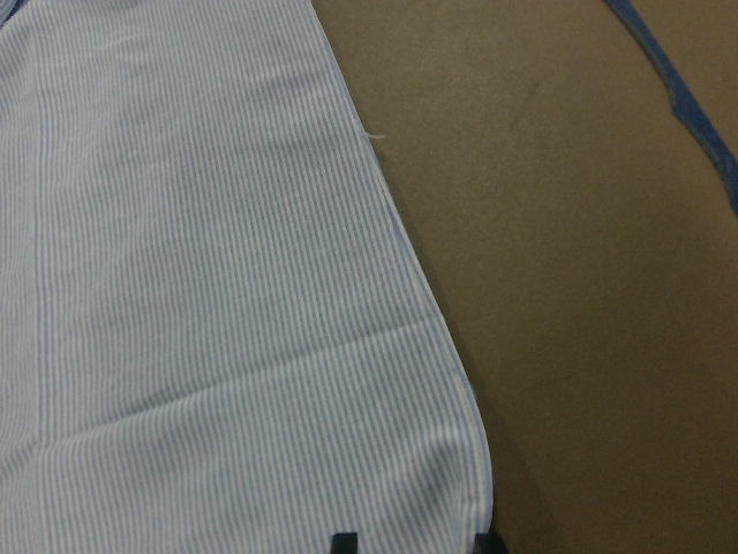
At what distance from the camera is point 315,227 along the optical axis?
21.2 cm

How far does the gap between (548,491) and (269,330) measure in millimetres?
110

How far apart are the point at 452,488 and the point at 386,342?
2.07 inches

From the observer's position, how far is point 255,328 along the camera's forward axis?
0.664 feet

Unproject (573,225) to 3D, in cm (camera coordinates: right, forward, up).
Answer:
(7.3, 19.0, 1.8)

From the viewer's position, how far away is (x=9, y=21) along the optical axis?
29.1 cm

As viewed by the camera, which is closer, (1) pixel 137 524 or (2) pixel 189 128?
(1) pixel 137 524

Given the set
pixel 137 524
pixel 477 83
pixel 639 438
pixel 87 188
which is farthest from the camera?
pixel 87 188

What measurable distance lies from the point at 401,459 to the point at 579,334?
0.236 feet

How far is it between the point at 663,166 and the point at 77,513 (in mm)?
245

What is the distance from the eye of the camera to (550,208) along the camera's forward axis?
0.638ft

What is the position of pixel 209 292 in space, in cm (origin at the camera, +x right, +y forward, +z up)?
(-6.4, 21.2, -0.7)

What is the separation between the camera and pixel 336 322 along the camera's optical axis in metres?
0.20

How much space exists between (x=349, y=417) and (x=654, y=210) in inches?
5.03

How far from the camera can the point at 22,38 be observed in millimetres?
283

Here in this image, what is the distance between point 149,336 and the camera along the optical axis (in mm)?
212

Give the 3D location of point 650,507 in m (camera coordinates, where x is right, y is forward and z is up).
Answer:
(0.083, 0.157, -0.068)

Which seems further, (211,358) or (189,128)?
(189,128)

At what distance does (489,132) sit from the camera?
21.0 centimetres

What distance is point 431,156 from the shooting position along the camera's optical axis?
0.697ft

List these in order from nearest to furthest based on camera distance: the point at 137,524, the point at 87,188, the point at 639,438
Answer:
the point at 639,438 < the point at 137,524 < the point at 87,188

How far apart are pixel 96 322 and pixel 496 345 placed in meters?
0.16

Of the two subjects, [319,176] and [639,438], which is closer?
[639,438]
